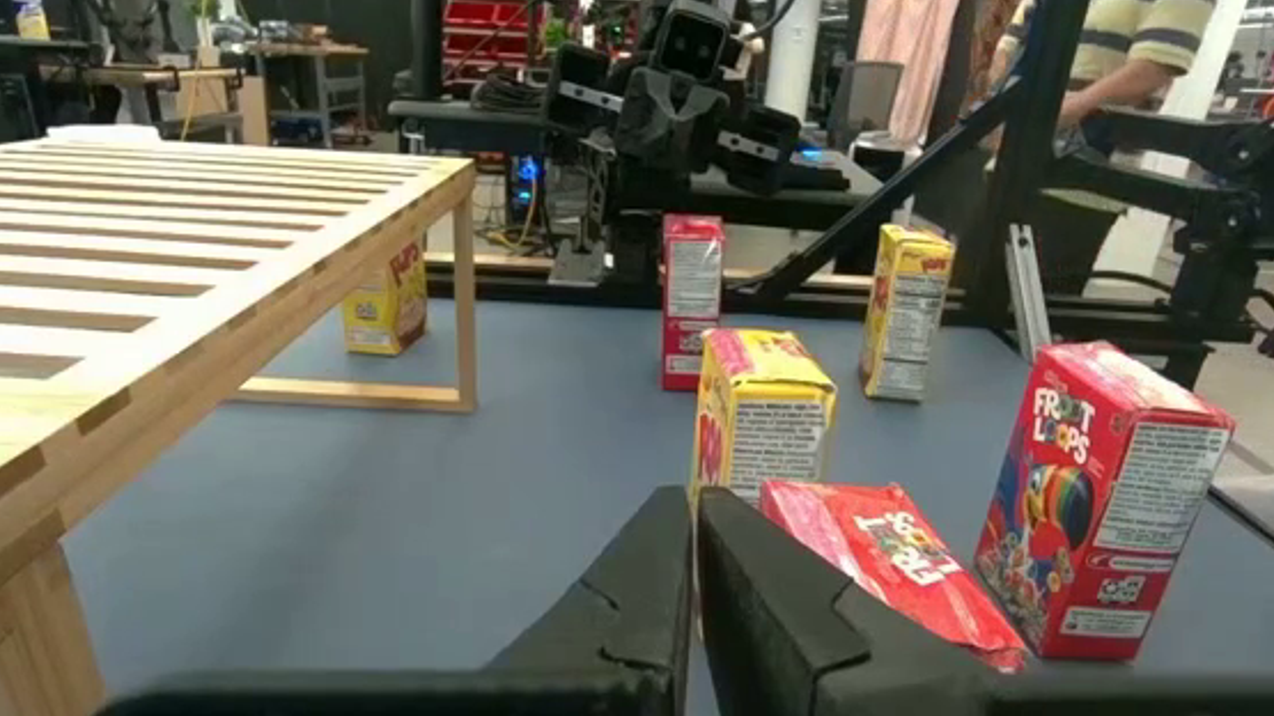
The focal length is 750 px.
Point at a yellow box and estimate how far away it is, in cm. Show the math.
Location: (912, 258)
Edges: (891, 397), (919, 232)
Size in pixels = sqrt((919 - 891)^2 + (397 - 232)^2) = 167 px
Physical size: about 12.5 cm
Distance = focal length * physical size / size in pixels = 750 * 12.5 / 167 = 56.1 cm
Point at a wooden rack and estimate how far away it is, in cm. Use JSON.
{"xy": [111, 274], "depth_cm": 20.7}
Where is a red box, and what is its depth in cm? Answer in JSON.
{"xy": [1116, 446], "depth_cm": 28.8}
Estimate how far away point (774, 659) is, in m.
0.068
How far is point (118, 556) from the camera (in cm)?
35.7
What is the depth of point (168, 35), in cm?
428.3
